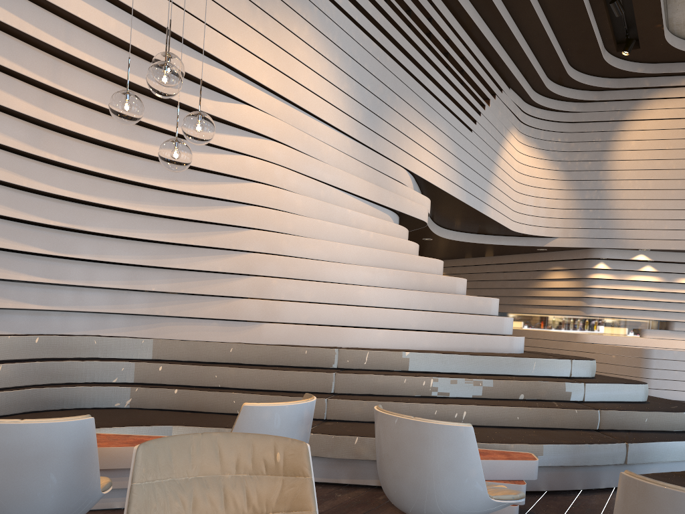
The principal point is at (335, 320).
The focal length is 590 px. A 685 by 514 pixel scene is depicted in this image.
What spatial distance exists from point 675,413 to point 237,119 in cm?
424

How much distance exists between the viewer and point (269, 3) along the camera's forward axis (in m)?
4.48

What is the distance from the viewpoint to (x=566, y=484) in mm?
4263

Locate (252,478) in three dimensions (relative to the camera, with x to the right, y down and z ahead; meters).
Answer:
(-0.28, 0.52, 1.96)

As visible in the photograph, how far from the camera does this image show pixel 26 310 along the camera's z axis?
3.97m

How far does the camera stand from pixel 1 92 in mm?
3096

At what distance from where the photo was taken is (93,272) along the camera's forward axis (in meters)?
4.14

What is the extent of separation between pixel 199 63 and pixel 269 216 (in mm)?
1204

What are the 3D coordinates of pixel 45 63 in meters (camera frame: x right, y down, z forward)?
(-1.60, -1.41, 3.25)

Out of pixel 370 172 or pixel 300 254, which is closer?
pixel 300 254

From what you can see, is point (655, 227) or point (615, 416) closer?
point (615, 416)

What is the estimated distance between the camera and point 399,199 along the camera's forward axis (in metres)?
6.44

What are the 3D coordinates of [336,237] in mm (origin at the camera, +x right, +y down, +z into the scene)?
(10, -740, 5221)

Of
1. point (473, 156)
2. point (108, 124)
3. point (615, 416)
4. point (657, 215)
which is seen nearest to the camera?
point (108, 124)

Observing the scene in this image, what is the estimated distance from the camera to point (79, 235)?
3.96 m

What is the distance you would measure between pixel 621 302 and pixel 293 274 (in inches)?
353

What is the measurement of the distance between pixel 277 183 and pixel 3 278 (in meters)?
2.10

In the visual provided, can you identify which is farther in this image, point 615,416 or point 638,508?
point 615,416

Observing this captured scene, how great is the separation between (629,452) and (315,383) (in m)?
2.40

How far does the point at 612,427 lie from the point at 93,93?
4484mm

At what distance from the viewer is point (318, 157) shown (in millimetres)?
5182

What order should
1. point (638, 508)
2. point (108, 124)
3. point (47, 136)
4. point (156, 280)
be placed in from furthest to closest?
1. point (156, 280)
2. point (108, 124)
3. point (47, 136)
4. point (638, 508)

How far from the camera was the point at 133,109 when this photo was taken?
2928 millimetres
